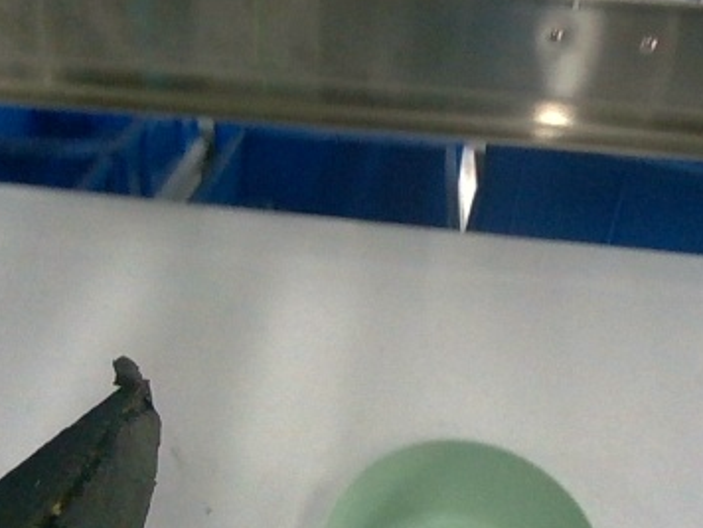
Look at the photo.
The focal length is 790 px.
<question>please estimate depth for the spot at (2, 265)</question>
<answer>52.9 centimetres.</answer>
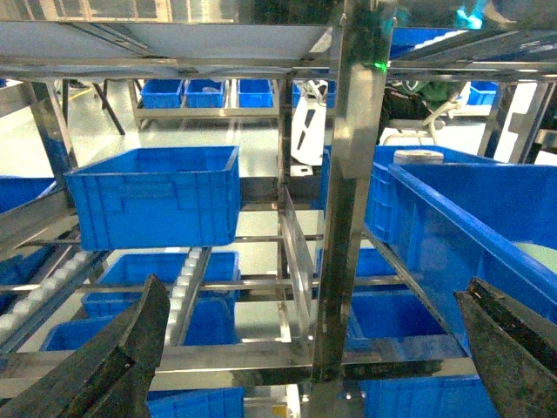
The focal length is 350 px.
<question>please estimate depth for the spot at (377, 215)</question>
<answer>77.4 centimetres.</answer>
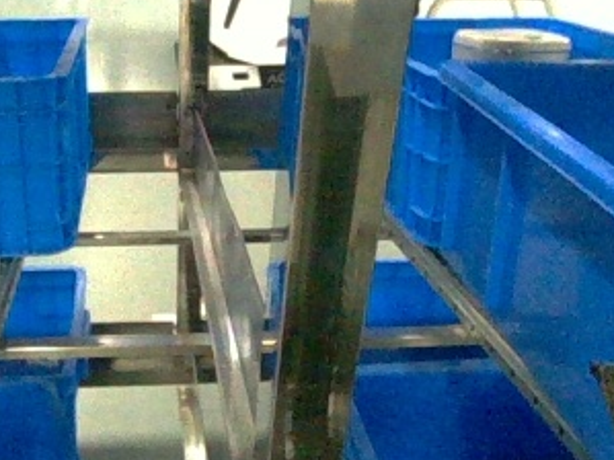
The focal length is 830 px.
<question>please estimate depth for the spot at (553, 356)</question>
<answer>54.9 centimetres.</answer>
